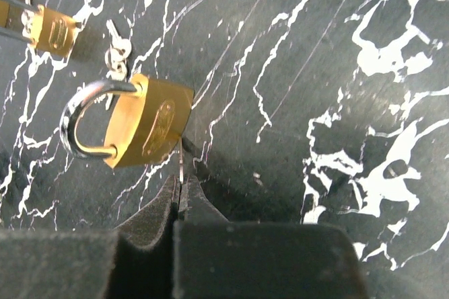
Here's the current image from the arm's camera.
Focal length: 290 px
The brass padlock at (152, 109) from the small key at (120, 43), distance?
0.082 metres.

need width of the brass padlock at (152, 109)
0.045 metres.

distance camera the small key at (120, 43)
0.192 metres.

